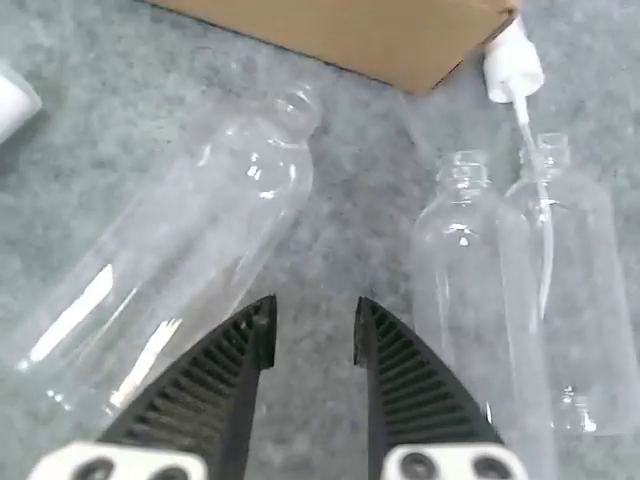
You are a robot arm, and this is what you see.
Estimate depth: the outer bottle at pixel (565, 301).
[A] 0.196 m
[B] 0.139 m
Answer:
A
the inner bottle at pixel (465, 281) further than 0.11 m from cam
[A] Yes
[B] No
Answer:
A
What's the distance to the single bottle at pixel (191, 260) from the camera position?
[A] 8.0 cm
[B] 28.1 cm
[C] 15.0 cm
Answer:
C
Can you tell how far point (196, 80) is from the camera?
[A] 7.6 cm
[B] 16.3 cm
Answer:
B
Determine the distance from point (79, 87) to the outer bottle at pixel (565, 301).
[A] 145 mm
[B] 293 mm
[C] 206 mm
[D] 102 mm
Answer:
C
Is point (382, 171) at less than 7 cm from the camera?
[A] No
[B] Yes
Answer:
A
